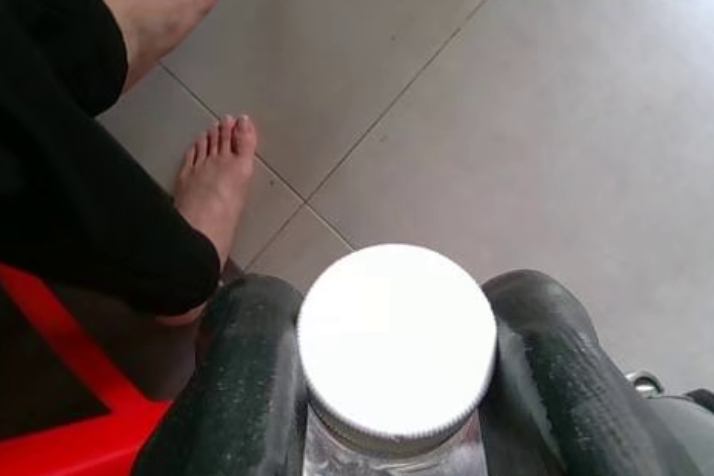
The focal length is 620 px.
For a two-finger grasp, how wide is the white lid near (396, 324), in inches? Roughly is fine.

1 in

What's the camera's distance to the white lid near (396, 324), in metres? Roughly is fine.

0.08 m

